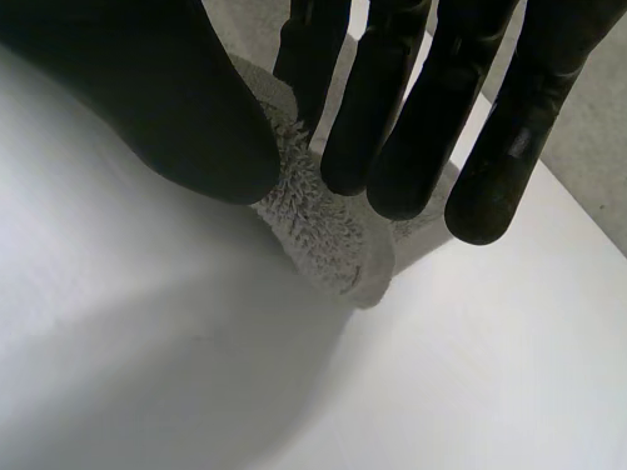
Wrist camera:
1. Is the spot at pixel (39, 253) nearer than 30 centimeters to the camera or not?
yes
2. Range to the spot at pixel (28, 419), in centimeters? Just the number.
17.1
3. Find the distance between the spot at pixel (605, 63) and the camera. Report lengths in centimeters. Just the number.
55.8
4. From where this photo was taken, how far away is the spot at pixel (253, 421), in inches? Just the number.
8.4
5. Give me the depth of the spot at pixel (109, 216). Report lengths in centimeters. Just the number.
23.3
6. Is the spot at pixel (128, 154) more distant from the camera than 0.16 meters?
yes
